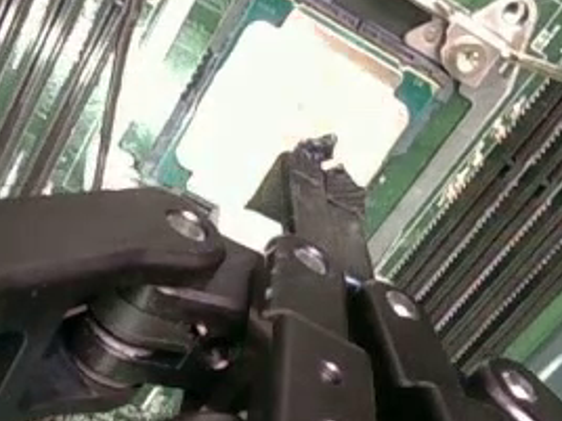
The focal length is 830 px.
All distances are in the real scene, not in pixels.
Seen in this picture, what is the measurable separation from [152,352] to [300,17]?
3.61 inches

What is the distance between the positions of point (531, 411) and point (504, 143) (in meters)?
0.09

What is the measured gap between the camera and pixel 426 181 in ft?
0.66

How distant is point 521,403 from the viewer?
11.8 cm

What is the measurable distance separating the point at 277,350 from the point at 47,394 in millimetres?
32

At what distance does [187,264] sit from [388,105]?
0.294 feet

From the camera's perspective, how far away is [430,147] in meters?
0.20

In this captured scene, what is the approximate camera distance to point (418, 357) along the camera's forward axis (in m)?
0.12

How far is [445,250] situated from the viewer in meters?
0.21

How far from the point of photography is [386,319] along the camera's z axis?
0.408ft

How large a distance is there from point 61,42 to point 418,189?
0.09m

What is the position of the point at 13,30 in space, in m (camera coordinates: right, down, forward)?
(-0.059, -0.040, 0.183)

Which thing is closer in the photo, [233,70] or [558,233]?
[233,70]

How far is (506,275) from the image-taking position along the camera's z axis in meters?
0.21

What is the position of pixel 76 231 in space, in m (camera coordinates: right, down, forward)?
(-0.025, 0.003, 0.101)

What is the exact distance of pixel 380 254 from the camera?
0.21 m

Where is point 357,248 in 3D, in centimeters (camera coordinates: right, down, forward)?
(1.4, 0.7, 14.9)

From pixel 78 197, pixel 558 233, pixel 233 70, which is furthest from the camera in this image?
pixel 558 233

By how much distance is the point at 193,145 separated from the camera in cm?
19.0

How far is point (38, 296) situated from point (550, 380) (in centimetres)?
16.2

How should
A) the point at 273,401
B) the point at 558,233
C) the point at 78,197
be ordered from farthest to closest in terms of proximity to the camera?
the point at 558,233, the point at 78,197, the point at 273,401

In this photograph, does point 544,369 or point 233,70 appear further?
point 544,369

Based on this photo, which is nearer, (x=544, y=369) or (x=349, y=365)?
(x=349, y=365)
